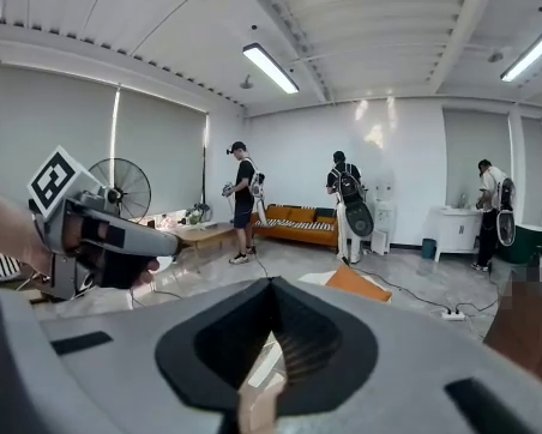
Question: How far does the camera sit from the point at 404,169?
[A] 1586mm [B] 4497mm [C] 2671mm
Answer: [C]

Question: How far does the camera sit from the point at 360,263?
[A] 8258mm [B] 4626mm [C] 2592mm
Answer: [C]

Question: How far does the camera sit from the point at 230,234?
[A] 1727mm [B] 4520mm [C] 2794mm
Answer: [C]

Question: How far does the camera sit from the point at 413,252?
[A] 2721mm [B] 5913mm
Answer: [A]

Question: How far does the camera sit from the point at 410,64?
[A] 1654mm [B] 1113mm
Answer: [A]

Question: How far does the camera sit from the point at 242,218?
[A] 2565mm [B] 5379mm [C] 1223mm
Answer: [A]

